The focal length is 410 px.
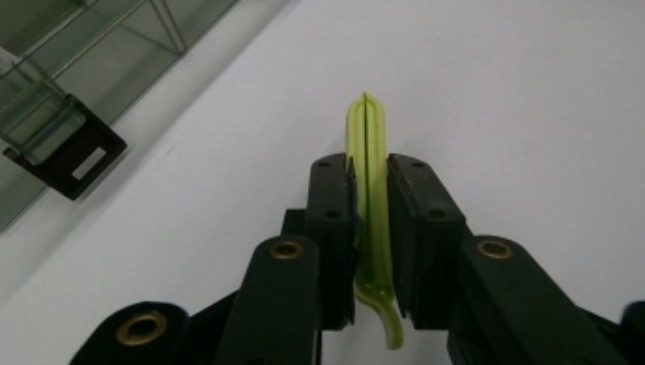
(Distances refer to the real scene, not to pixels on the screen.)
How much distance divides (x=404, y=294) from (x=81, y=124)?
11.5 cm

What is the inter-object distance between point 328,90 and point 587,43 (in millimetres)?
107

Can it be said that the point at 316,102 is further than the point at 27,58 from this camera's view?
Yes

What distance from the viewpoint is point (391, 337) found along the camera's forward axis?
0.361ft

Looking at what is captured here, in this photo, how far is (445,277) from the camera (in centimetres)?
7.8

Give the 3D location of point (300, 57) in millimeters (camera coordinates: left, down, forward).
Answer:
(9, -51, 167)

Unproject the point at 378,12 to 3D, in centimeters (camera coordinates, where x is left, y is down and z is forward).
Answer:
(-2.5, -7.4, 17.6)

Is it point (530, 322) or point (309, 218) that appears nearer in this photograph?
point (530, 322)

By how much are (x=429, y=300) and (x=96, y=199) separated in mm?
119

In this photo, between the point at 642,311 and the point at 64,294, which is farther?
the point at 64,294

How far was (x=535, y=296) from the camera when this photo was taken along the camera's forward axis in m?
0.059

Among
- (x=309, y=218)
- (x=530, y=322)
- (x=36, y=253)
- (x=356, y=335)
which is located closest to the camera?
(x=530, y=322)

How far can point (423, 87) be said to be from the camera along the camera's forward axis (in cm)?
15.5

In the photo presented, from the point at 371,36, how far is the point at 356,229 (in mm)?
110

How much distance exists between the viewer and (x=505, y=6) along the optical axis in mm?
172

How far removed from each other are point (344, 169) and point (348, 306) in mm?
32

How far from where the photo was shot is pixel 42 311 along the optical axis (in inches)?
4.95

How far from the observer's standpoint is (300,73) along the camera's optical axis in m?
0.163

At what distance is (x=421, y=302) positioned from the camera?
0.265ft

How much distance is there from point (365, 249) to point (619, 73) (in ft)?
0.434

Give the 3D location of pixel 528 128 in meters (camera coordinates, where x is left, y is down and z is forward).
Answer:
(-0.074, -0.019, 0.143)

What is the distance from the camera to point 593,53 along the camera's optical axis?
0.513ft

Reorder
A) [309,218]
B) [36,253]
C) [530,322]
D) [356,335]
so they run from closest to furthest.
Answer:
[530,322], [309,218], [356,335], [36,253]
